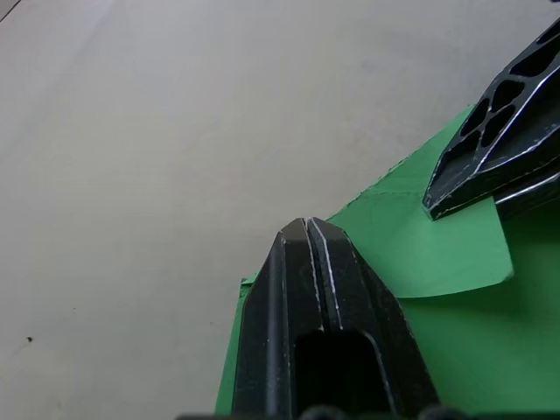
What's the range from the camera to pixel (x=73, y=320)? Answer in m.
about 0.100 m
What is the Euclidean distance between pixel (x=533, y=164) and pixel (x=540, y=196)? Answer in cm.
about 0.8 cm
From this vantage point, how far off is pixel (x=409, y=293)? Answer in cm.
about 8.6 cm
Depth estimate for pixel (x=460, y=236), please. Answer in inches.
about 3.5 in
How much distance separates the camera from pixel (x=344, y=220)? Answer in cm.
about 10.1 cm
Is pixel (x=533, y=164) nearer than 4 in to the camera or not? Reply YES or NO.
YES
